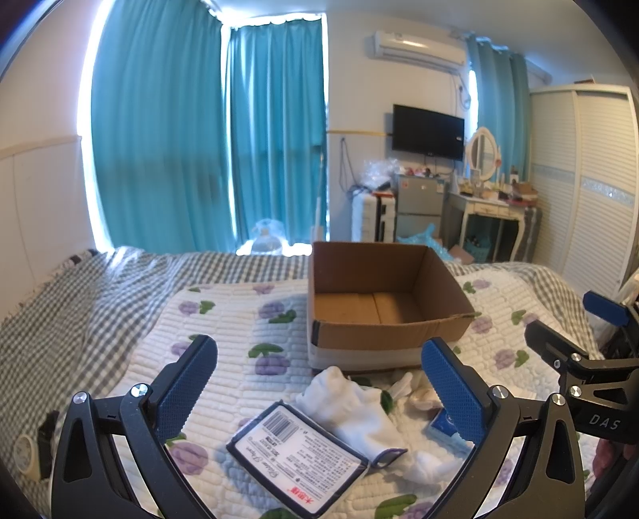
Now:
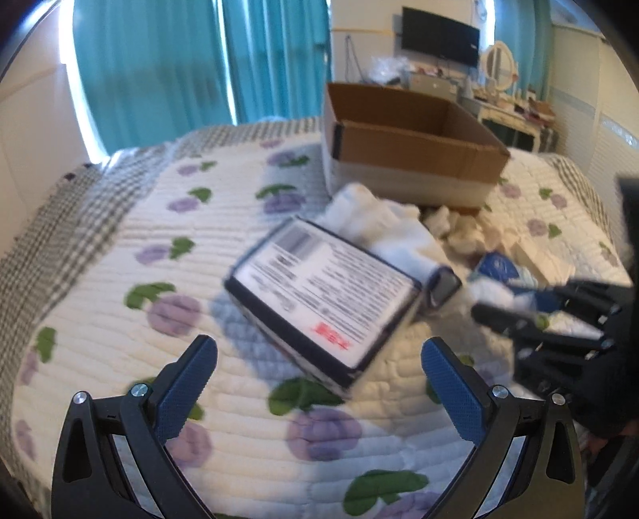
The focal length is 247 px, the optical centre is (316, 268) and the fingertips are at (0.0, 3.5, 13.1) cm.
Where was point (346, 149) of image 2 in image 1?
[322, 339]
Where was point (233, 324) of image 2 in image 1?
[232, 469]
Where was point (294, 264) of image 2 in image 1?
[278, 444]
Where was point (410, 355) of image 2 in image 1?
[363, 497]
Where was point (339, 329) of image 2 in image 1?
[306, 491]
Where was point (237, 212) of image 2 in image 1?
[233, 368]
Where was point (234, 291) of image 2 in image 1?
[234, 454]
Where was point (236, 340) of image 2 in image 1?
[235, 480]
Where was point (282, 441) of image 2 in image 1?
out of view
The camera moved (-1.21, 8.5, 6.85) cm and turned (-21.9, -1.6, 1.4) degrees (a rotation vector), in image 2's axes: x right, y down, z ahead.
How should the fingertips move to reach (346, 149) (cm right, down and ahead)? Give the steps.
Match in image 1: (322, 339)
Lens distortion: too large to triangulate
Estimated depth ~ 21.0 cm
Right of the camera ~ 2.8 cm
Down from the camera ~ -11.2 cm
Offset = (right, down, depth) - fingertips = (2.8, -11.2, 21.0) - (0.0, 3.5, 13.1) = (2.8, -14.7, 7.9) cm
Would the fingertips close on that exact spot? no
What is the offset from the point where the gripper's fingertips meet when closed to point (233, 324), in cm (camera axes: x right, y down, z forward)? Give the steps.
Match in image 1: (232, 469)
Lens distortion: too large to triangulate
Estimated depth ~ 18.4 cm
Right of the camera ~ -6.6 cm
Down from the camera ~ 4.4 cm
Offset = (right, down, depth) - fingertips = (-6.6, 4.4, 18.4) - (0.0, 3.5, 13.1) = (-6.6, 0.9, 5.3) cm
Would the fingertips close on that exact spot? no
